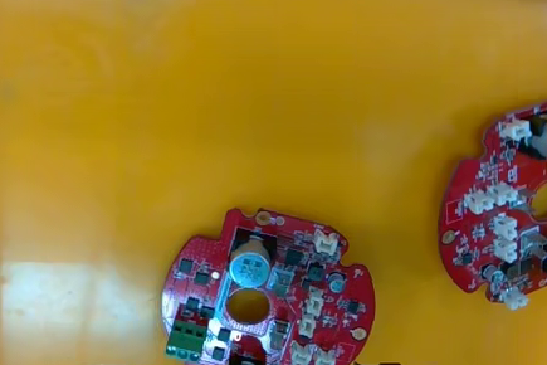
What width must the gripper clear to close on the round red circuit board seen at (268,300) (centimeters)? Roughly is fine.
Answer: 9cm or so.
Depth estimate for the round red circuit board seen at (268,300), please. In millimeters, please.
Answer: About 215mm from the camera.
